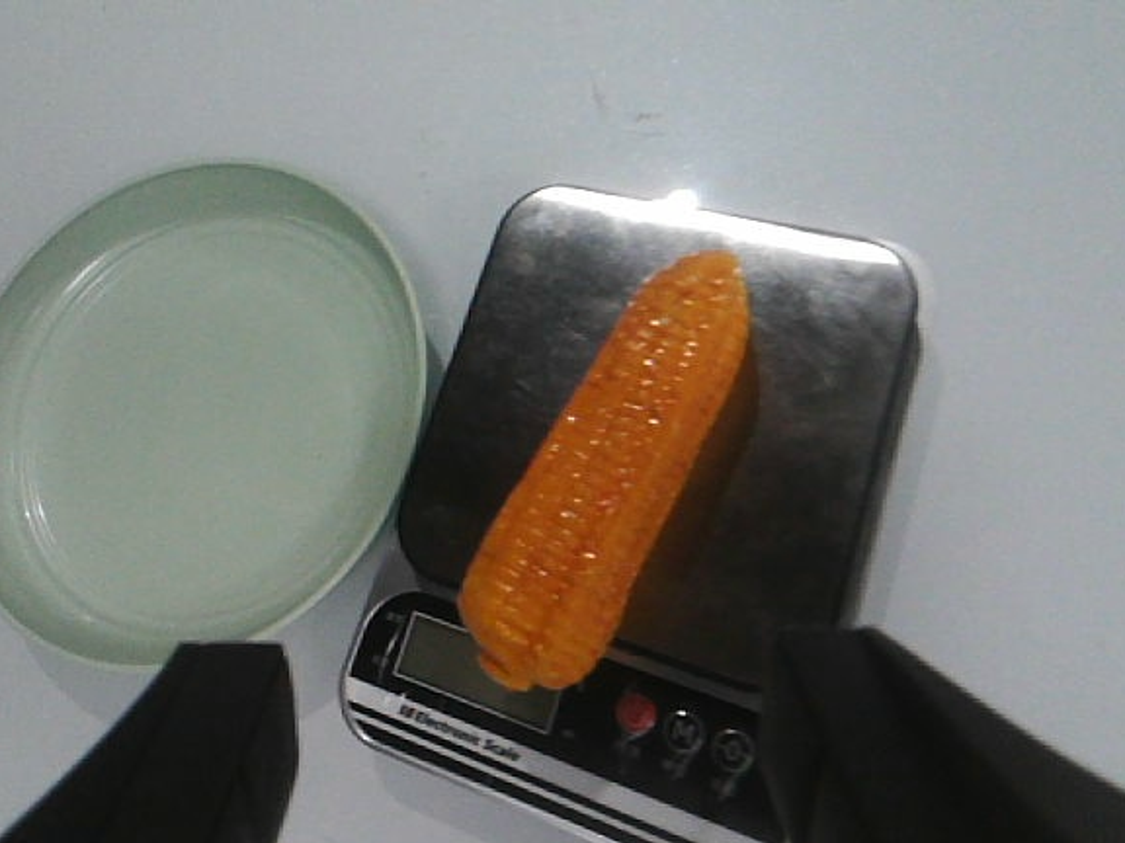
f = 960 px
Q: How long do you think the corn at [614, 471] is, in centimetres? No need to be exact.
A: About 14 cm.
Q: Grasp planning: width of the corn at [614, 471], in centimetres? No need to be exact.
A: About 4 cm.
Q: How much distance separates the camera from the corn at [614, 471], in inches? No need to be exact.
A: About 10 in.
